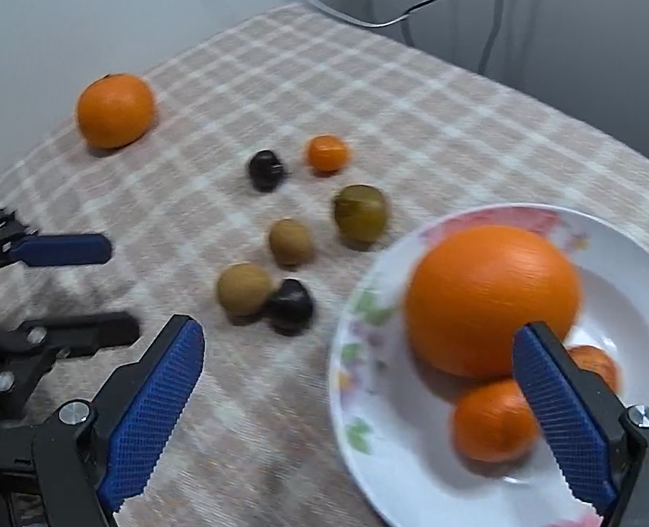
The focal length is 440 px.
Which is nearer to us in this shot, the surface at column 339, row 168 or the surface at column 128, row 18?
the surface at column 339, row 168
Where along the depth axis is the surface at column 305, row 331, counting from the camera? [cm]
roughly 22.5 cm
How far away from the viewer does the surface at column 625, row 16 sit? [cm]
roughly 31.0 cm
